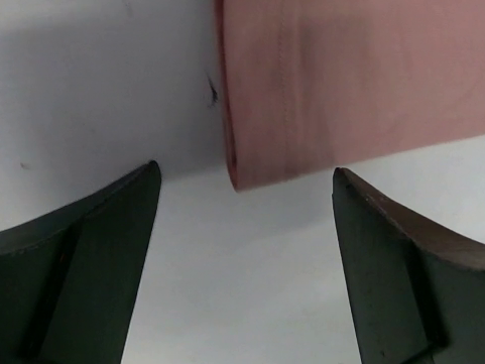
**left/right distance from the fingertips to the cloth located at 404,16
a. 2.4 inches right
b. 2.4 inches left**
a.

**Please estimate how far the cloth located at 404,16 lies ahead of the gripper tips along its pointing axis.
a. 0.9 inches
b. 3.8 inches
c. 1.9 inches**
c.

